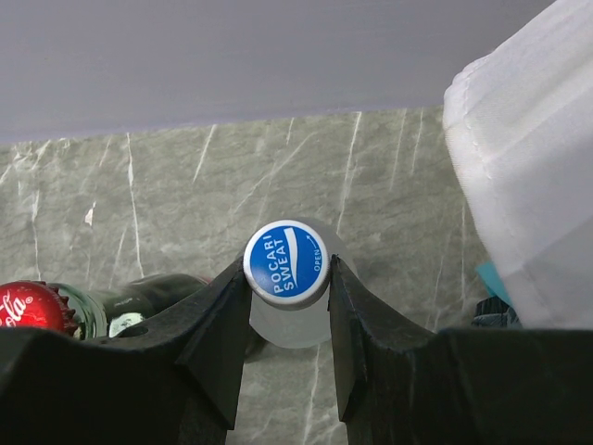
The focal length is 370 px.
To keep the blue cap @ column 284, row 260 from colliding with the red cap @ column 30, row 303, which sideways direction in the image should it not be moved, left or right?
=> Left
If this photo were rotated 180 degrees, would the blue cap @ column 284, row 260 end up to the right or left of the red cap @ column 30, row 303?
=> Left
